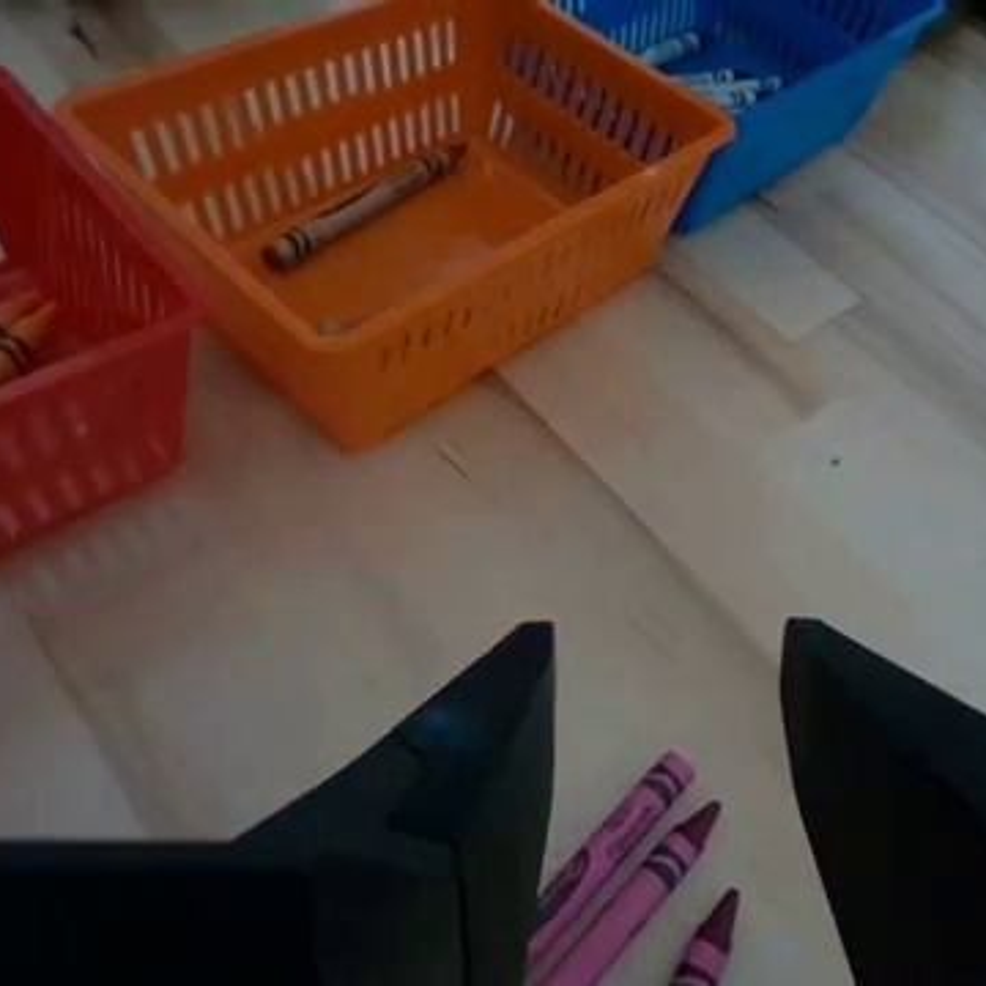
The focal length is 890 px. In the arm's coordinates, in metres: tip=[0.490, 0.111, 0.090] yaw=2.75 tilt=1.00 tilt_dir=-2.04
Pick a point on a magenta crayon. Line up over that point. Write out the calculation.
Magenta crayon: at (655, 877)
Going straight down, the gripper lands at: (582, 856)
Error right in the image ~ 0.015 m
Error up in the image ~ -0.003 m
Image right, in the arm's axes = (cos(yaw), sin(yaw)) = (cos(2.75), sin(2.75)) = (-0.924, 0.382)
Image up, in the arm's axes = (-sin(yaw), cos(yaw)) = (-0.382, -0.924)
Move = error right * image right + error up * image up = 0.015 * (-0.924, 0.382) + (-0.003) * (-0.382, -0.924) = (-0.013, 0.009) m
Goal = tip + move = (0.490, 0.111) + (-0.013, 0.009) = (0.477, 0.120) m
Distance to move = sqrt((-0.013)**2 + 0.009**2) = 0.016 m
Lined up before moving (within 0.02 m)? 0.016 < 0.02, so yes
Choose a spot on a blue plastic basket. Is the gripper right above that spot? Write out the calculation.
Blue plastic basket: at (765, 45)
Going straight down, the gripper lands at: (582, 856)
Error right in the image ~ 0.080 m
Error up in the image ~ 0.353 m
Image right, in the arm's axes = (cos(yaw), sin(yaw)) = (cos(2.75), sin(2.75)) = (-0.924, 0.382)
Image up, in the arm's axes = (-sin(yaw), cos(yaw)) = (-0.382, -0.924)
Move = error right * image right + error up * image up = 0.080 * (-0.924, 0.382) + 0.353 * (-0.382, -0.924) = (-0.209, -0.296) m
Goal = tip + move = (0.490, 0.111) + (-0.209, -0.296) = (0.281, -0.185) m
Distance to move = sqrt((-0.209)**2 + (-0.296)**2) = 0.362 m
Lined up (within 0.02 m)? 0.362 >= 0.02, so no
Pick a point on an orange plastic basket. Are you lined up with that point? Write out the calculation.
Orange plastic basket: at (261, 127)
Going straight down, the gripper lands at: (582, 856)
Error right in the image ~ -0.102 m
Error up in the image ~ 0.195 m
Image right, in the arm's axes = (cos(yaw), sin(yaw)) = (cos(2.75), sin(2.75)) = (-0.924, 0.382)
Image up, in the arm's axes = (-sin(yaw), cos(yaw)) = (-0.382, -0.924)
Move = error right * image right + error up * image up = -0.102 * (-0.924, 0.382) + 0.195 * (-0.382, -0.924) = (0.020, -0.219) m
Goal = tip + move = (0.490, 0.111) + (0.020, -0.219) = (0.510, -0.108) m
Distance to move = sqrt(0.020**2 + (-0.219)**2) = 0.220 m
Lined up (within 0.02 m)? 0.220 >= 0.02, so no
